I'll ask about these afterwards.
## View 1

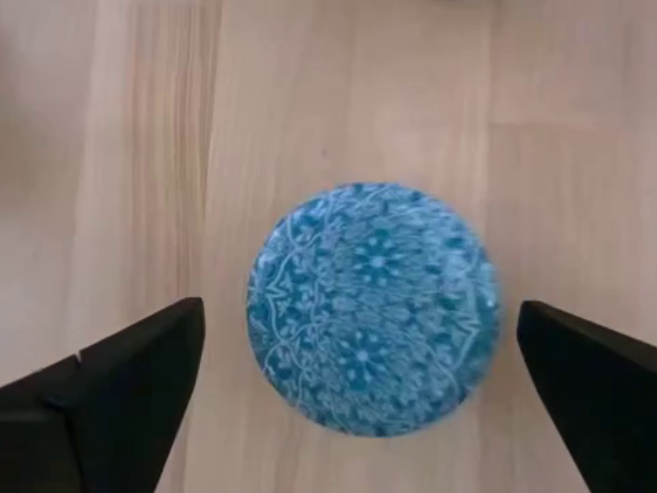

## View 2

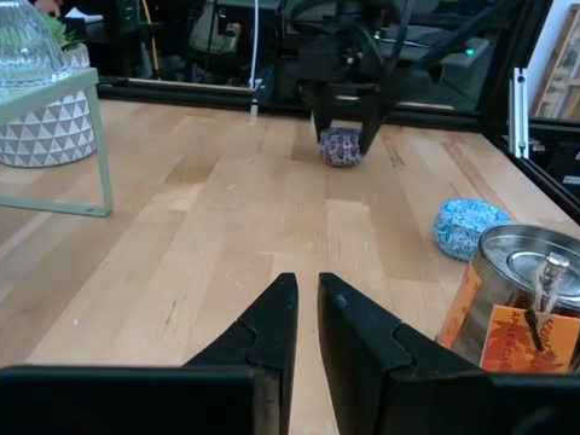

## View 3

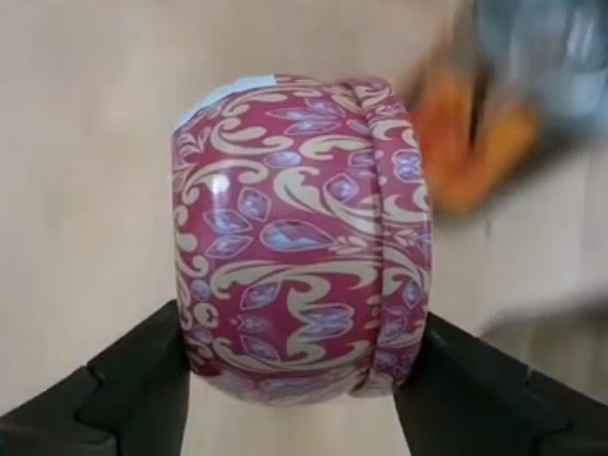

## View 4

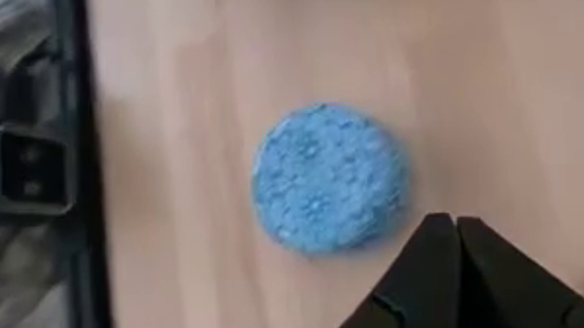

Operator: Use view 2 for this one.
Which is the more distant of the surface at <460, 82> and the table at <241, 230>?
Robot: surface at <460, 82>
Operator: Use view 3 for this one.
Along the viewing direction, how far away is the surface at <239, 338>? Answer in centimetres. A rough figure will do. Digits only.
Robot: 8
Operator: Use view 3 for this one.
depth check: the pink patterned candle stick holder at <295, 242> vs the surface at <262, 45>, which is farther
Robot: surface at <262, 45>
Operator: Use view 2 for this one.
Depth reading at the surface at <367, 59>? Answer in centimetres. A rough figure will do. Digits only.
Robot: 45
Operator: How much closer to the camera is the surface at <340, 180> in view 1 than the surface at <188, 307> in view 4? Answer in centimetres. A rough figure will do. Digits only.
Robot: 18
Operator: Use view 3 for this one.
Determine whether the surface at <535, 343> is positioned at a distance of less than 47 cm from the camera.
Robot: yes
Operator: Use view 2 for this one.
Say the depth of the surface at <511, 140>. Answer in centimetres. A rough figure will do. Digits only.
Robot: 64
